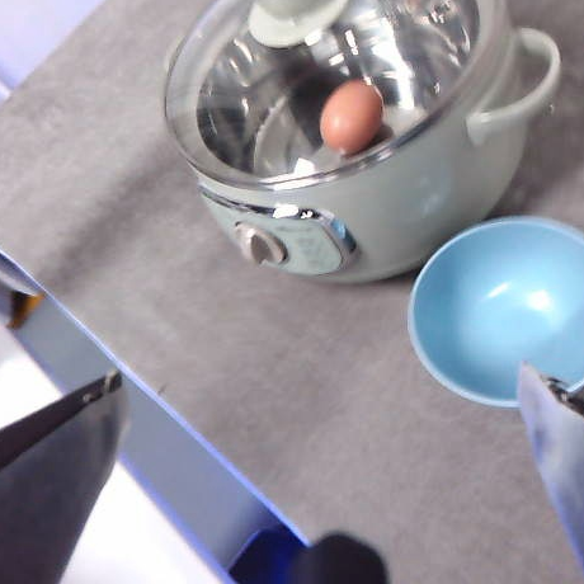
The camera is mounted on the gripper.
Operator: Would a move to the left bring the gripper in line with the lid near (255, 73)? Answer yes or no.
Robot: yes
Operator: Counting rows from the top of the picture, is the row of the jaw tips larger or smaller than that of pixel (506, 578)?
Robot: smaller
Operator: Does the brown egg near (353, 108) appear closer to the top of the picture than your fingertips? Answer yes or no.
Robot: yes
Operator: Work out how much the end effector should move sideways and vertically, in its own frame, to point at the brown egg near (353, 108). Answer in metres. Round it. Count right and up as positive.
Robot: 0.02, 0.04
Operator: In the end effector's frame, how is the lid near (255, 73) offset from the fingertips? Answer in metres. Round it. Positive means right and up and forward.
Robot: -0.06, 0.06, 0.38
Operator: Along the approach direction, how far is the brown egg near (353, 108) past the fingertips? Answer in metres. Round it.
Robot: 0.32
